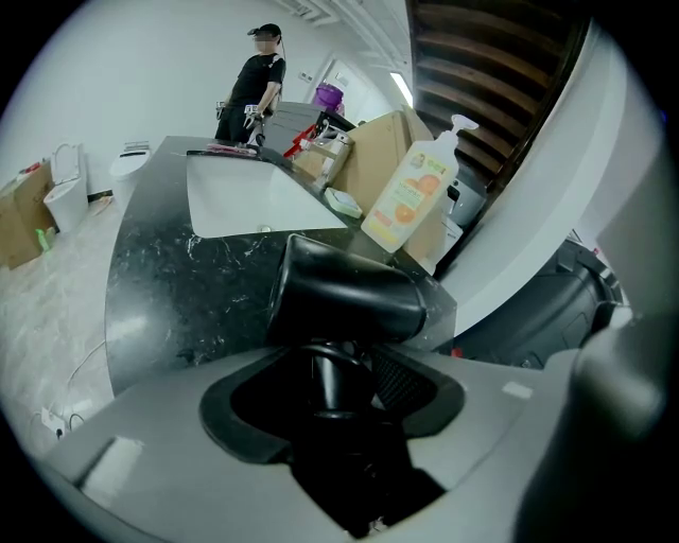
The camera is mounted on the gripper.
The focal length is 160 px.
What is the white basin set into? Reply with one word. Counter
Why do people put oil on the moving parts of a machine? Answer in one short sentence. Oil reduces friction and wear between the parts.
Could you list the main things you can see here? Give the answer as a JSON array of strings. ["person", "sink", "black counter", "pump bottle", "cardboard boxes", "toilets", "purple container", "staircase"]
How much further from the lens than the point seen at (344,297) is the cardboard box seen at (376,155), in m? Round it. 0.28 meters
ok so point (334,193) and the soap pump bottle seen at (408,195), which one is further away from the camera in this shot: point (334,193)
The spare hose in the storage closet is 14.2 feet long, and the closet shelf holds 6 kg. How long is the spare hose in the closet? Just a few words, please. 14.2 feet
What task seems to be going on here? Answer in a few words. Robot working at a sink counter
